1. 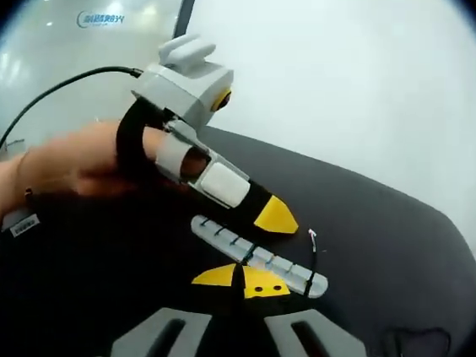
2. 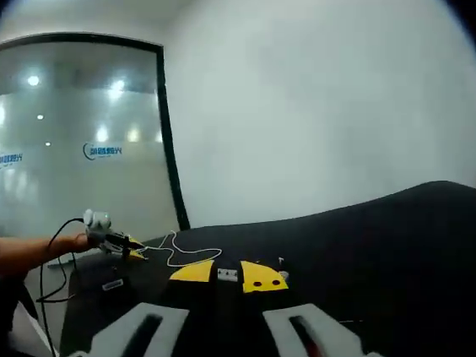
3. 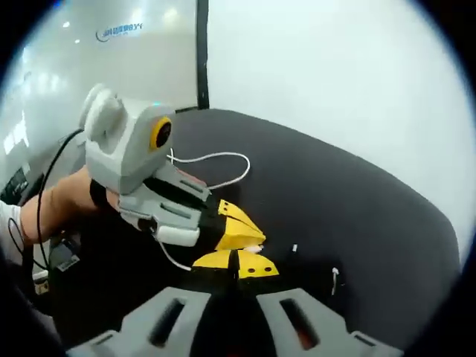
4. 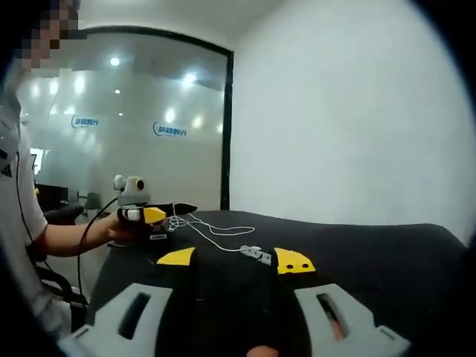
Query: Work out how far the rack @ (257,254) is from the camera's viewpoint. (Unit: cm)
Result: Approximately 27.3 cm.
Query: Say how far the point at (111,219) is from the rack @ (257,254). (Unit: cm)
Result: It's about 31.7 cm.
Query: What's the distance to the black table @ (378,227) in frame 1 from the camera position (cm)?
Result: It's 18.3 cm away.
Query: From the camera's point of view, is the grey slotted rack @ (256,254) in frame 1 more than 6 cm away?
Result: Yes
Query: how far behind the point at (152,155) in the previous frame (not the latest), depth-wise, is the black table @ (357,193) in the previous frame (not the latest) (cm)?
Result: It's 10.0 cm farther away.
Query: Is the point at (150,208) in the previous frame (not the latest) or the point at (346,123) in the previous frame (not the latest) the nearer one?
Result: the point at (150,208) in the previous frame (not the latest)
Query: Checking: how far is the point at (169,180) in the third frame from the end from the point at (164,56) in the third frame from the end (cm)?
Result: Approximately 110.7 cm.
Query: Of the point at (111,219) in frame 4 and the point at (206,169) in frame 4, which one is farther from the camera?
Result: I think the point at (206,169) in frame 4.
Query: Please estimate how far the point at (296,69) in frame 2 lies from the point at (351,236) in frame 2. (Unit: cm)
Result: Best guess: 58.3 cm.
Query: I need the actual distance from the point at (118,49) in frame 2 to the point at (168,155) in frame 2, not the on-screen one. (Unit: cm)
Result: It's about 106.0 cm.
